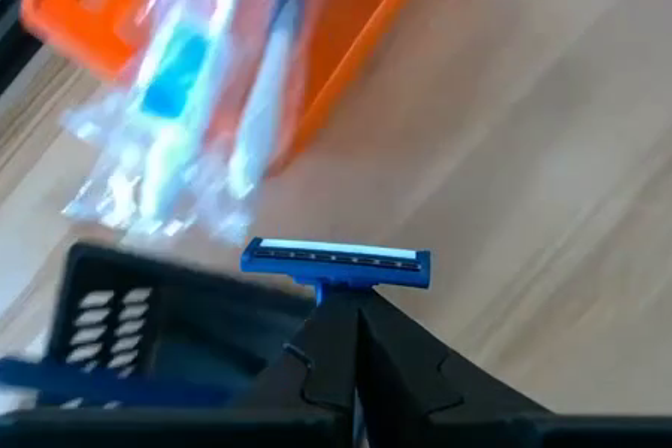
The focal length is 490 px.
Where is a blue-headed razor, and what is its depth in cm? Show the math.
Pixel: (336, 262)
Opposite edges: (241, 266), (429, 280)
Apparent size = √((429 − 241)² + (280 − 266)²) = 189 px
Actual size ≈ 3.9 cm
Depth = focal length × actual size ÷ apparent size = 490 × 3.9 ÷ 189 = 10.1 cm
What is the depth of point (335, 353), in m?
0.07
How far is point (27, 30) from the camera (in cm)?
22.4
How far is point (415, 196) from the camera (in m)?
0.21
